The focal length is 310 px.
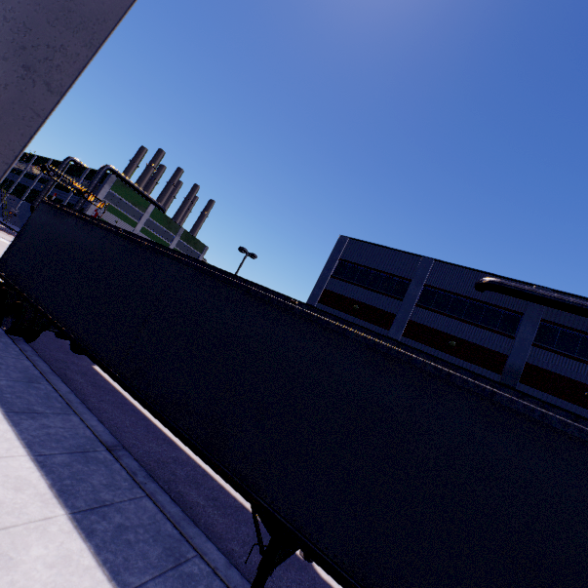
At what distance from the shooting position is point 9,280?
9.37 metres

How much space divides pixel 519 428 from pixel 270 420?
3.09 metres

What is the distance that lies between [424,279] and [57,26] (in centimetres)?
2725

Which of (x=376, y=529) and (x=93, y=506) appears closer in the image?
(x=376, y=529)

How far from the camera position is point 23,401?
5.80m

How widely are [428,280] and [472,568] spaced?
2448 centimetres

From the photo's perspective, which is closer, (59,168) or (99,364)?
(99,364)

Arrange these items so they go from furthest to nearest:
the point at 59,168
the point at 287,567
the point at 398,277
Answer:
the point at 59,168 > the point at 398,277 > the point at 287,567

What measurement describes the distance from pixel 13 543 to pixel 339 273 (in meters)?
27.3

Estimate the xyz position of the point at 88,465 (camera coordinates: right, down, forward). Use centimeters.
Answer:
(-323, 270, 497)

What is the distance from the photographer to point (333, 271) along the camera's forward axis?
96.7 feet

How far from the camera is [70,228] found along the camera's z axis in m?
9.05

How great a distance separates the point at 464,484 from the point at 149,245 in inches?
285

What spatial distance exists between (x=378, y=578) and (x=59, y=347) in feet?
35.7

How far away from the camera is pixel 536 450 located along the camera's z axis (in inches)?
131

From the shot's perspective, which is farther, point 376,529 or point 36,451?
point 36,451

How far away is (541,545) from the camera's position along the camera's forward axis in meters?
3.06

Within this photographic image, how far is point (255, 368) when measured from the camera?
16.5 feet

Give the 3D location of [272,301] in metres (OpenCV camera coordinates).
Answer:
(-0.37, 0.13, 5.33)

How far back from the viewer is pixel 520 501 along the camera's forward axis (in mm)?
3231

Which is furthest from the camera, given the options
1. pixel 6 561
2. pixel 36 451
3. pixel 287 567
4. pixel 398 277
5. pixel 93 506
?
pixel 398 277

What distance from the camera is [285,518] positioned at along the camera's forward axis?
4062mm

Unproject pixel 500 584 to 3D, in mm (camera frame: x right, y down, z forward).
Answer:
(2033, 2856, 3079)
